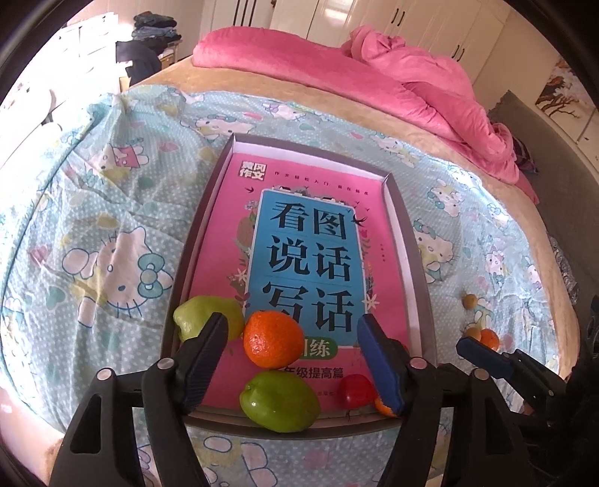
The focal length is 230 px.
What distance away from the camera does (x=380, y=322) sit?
8.14 inches

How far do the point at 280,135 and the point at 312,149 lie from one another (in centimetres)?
8.5

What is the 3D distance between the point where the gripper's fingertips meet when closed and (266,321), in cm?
2.6

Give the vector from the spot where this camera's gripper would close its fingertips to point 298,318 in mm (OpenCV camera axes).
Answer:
(3, 18, 61)

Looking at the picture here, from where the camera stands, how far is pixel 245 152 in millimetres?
273

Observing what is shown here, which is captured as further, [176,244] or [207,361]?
[176,244]

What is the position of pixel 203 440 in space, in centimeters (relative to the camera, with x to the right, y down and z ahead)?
(-7.0, 14.1, 12.6)

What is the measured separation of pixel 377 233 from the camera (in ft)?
0.869

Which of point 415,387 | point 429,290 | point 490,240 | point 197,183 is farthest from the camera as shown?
point 490,240

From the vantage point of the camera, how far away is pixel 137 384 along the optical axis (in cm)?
6.1

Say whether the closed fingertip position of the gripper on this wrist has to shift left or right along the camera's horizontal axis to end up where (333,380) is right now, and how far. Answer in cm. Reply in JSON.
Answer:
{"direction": "right", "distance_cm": 3.2}

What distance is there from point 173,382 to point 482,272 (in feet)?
1.455

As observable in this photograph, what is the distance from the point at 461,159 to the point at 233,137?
736 millimetres

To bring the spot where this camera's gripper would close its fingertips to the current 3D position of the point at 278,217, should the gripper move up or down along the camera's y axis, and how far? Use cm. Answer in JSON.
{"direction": "up", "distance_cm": 7.5}

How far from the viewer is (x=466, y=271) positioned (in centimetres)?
29.2

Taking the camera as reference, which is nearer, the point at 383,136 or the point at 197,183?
the point at 197,183

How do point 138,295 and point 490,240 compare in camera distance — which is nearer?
point 138,295

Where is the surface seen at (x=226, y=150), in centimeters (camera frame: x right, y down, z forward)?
(-8.0, -12.4, 24.1)

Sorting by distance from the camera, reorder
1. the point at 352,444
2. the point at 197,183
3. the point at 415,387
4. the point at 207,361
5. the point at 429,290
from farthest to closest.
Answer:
the point at 429,290 → the point at 197,183 → the point at 352,444 → the point at 207,361 → the point at 415,387

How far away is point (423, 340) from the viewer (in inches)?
7.48

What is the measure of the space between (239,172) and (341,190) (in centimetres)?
13.1

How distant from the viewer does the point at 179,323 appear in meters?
0.135

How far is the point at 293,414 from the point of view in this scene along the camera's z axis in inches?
4.68

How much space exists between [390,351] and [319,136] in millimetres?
361

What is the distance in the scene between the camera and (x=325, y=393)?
0.164 meters

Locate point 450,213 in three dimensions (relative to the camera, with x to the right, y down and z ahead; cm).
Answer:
(29.3, -8.1, 35.9)
